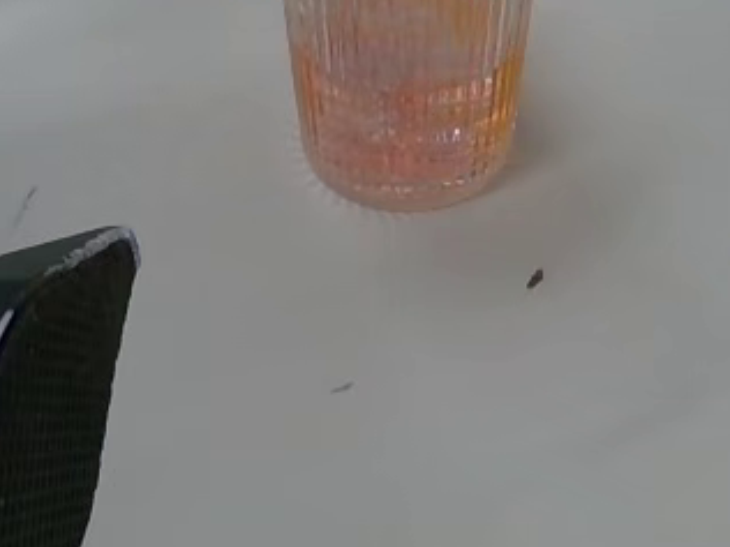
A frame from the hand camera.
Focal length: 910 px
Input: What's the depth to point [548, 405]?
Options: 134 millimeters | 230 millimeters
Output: 230 millimeters
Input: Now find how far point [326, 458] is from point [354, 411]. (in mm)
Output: 14 millimeters
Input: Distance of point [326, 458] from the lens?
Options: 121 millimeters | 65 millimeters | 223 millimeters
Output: 223 millimeters
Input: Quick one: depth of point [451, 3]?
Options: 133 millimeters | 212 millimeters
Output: 212 millimeters
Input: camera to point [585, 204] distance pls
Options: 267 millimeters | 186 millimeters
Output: 267 millimeters
